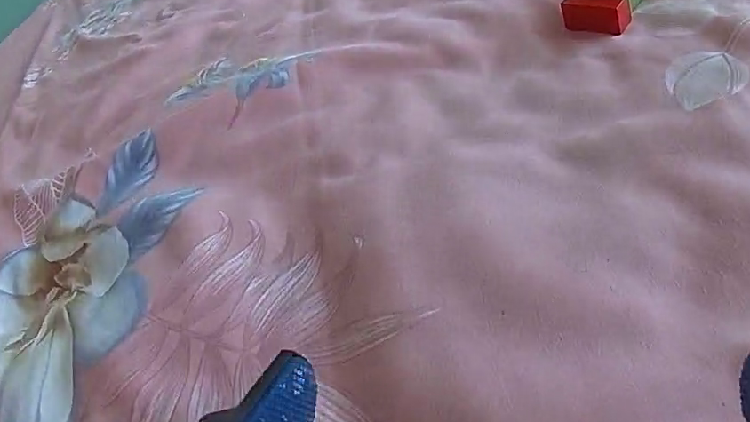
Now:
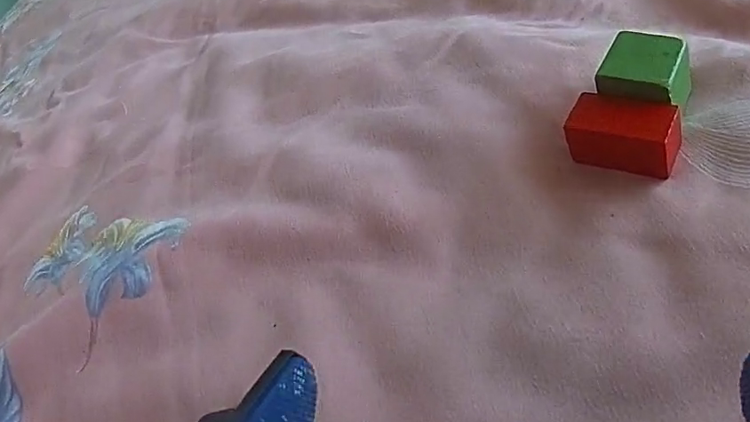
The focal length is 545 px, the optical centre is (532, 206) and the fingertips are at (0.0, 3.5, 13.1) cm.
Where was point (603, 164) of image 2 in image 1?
[583, 29]
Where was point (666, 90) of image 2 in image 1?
out of view
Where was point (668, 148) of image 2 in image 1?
[619, 15]
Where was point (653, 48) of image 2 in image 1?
out of view
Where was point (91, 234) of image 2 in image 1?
[231, 70]
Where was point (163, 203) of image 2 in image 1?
[294, 48]
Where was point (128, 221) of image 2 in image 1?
[266, 58]
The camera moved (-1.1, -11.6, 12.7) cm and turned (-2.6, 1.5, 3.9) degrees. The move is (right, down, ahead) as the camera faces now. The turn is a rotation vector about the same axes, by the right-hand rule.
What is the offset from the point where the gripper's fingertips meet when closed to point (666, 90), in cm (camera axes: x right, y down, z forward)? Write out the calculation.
In image 1: out of view, so can't triangulate
Depth by eye ≈ 19.0 cm
Right of the camera ≈ 4.9 cm
Down from the camera ≈ -4.2 cm
From the fingertips = (right, down, depth) - fingertips = (4.9, -4.2, 19.0) - (0.0, 3.5, 13.1) = (4.9, -7.7, 5.9) cm
Would closing now pinch that exact spot? no
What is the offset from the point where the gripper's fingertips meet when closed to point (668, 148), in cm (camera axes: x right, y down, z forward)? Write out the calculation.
In image 1: (619, 15)
Lens distortion: too large to triangulate
Depth by eye ≈ 18.8 cm
Right of the camera = (x - centre x) · depth / focal length = (668 - 532) · 18.8 / 545 = 4.7 cm
Down from the camera = (y - centre y) · depth / focal length = (148 - 206) · 18.8 / 545 = -2.0 cm
From the fingertips = (right, down, depth) - fingertips = (4.7, -2.0, 18.8) - (0.0, 3.5, 13.1) = (4.7, -5.5, 5.7) cm
Would closing now pinch that exact spot? no
